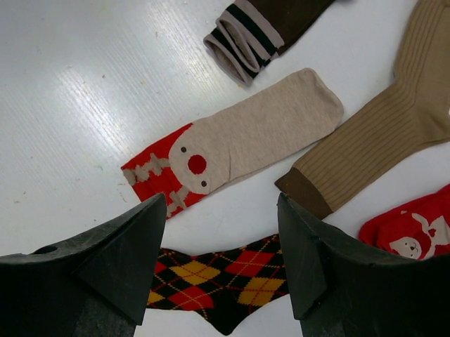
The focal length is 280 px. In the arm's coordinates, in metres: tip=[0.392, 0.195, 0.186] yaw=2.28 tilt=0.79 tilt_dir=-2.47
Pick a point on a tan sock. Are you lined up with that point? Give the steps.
Tan sock: at (222, 147)
Where the gripper would land if lowered vertically: (223, 170)
Error right in the picture ≈ -0.001 m
Error up in the picture ≈ 0.025 m
Picture right, in the arm's axes = (cos(yaw), sin(yaw)) = (cos(2.28), sin(2.28)) = (-0.651, 0.759)
Picture up, in the arm's axes = (-sin(yaw), cos(yaw)) = (-0.759, -0.651)
Move = error right × picture right + error up × picture up = -0.001 × (-0.651, 0.759) + 0.025 × (-0.759, -0.651) = (-0.018, -0.017) m
Target = tip + move = (0.392, 0.195) + (-0.018, -0.017) = (0.374, 0.178) m
Distance to move = √((-0.018)² + (-0.017)²) = 0.025 m
Lined up (within 0.02 m)? 0.025 ≥ 0.02, so no
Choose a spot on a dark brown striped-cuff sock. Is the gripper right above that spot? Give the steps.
Dark brown striped-cuff sock: at (255, 31)
Where the gripper would land if lowered vertically: (223, 170)
Error right in the picture ≈ 0.037 m
Error up in the picture ≈ 0.152 m
Picture right, in the arm's axes = (cos(yaw), sin(yaw)) = (cos(2.28), sin(2.28)) = (-0.651, 0.759)
Picture up, in the arm's axes = (-sin(yaw), cos(yaw)) = (-0.759, -0.651)
Move = error right × picture right + error up × picture up = 0.037 × (-0.651, 0.759) + 0.152 × (-0.759, -0.651) = (-0.139, -0.071) m
Target = tip + move = (0.392, 0.195) + (-0.139, -0.071) = (0.253, 0.124) m
Distance to move = √((-0.139)² + (-0.071)²) = 0.156 m
Lined up (within 0.02 m)? 0.156 ≥ 0.02, so no
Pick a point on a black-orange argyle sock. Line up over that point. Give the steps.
Black-orange argyle sock: at (223, 286)
Where the gripper would land if lowered vertically: (223, 170)
Error right in the picture ≈ 0.001 m
Error up in the picture ≈ -0.138 m
Picture right, in the arm's axes = (cos(yaw), sin(yaw)) = (cos(2.28), sin(2.28)) = (-0.651, 0.759)
Picture up, in the arm's axes = (-sin(yaw), cos(yaw)) = (-0.759, -0.651)
Move = error right × picture right + error up × picture up = 0.001 × (-0.651, 0.759) + (-0.138) × (-0.759, -0.651) = (0.104, 0.091) m
Target = tip + move = (0.392, 0.195) + (0.104, 0.091) = (0.496, 0.286) m
Distance to move = √(0.104² + 0.091²) = 0.138 m
Already lined up (within 0.02 m)? 0.138 ≥ 0.02, so no
